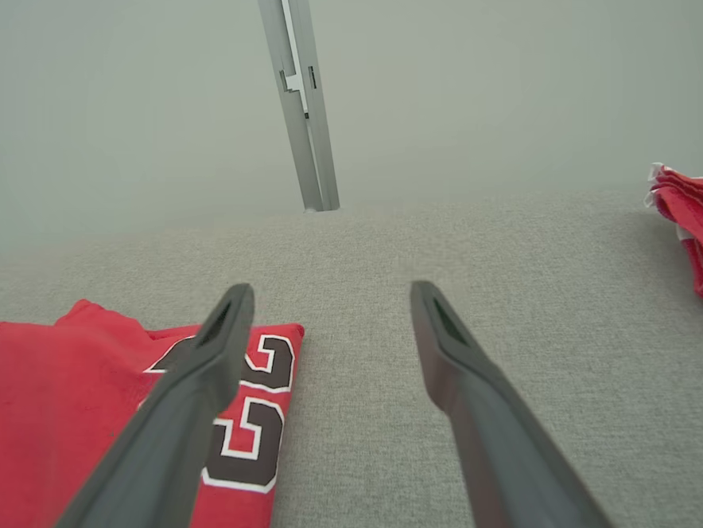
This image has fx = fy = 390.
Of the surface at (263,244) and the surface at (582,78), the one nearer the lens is the surface at (263,244).
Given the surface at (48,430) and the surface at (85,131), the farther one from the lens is the surface at (85,131).
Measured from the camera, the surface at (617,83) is 25.6 in away.
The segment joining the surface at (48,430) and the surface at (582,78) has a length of 31.4 in.
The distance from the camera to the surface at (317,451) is 8.0 in.
